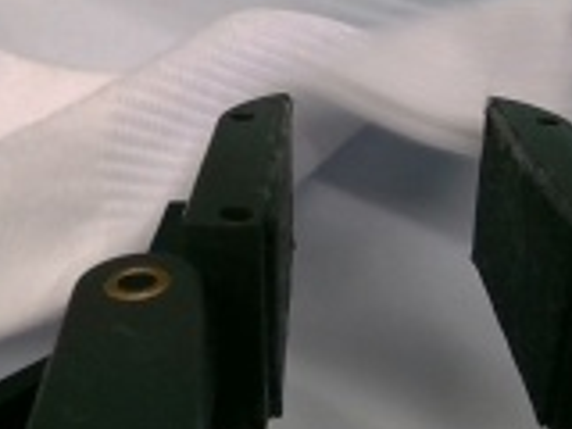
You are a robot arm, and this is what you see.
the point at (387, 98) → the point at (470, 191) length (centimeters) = 4.9
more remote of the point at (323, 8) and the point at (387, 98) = point at (323, 8)
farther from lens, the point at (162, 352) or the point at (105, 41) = point at (105, 41)
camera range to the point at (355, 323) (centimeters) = 14.4
